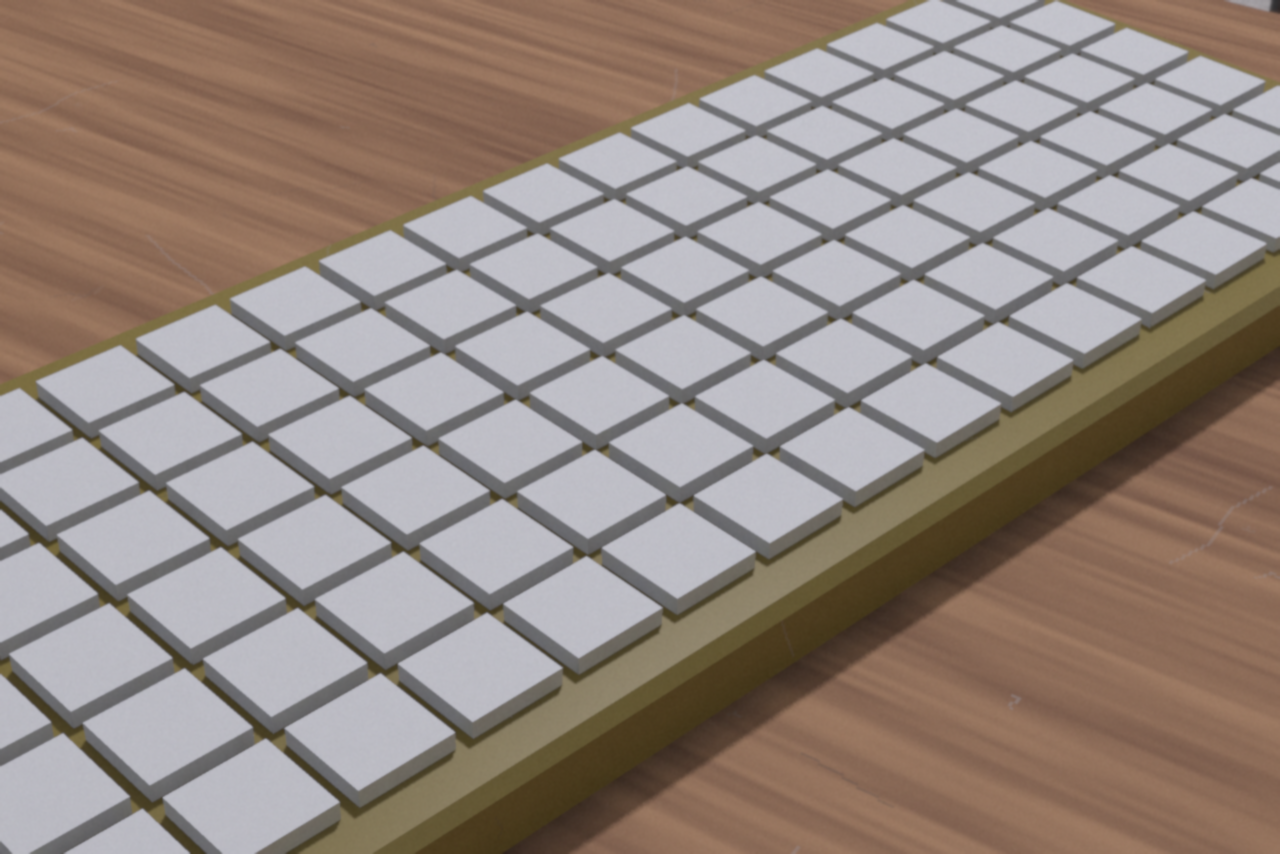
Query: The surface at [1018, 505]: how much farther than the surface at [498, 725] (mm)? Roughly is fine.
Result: 58
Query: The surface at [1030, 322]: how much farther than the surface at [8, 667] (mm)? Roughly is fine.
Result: 71
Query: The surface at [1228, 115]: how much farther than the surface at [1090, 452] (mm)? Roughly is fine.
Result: 83
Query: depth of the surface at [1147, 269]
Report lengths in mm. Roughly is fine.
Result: 390
